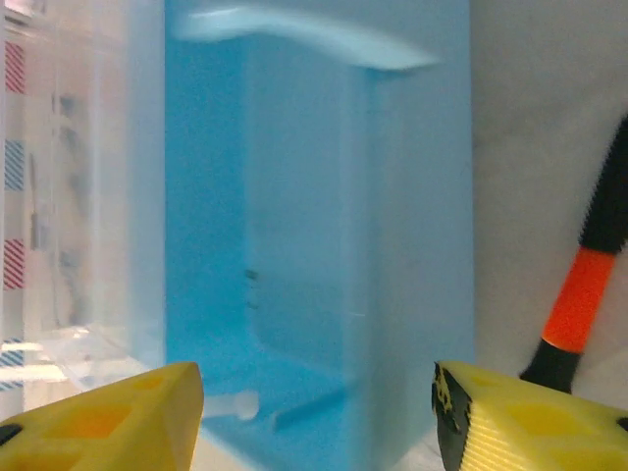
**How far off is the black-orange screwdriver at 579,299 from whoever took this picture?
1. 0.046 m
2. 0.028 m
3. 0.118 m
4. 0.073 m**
3.

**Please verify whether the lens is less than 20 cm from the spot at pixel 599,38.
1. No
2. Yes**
2.

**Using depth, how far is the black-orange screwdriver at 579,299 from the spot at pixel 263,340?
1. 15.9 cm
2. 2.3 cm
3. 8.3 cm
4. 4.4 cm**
1.

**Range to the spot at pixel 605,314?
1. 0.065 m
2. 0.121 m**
2.

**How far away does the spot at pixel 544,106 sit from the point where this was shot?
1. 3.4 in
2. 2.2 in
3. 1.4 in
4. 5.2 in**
4.

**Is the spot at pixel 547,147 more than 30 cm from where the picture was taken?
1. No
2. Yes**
1.

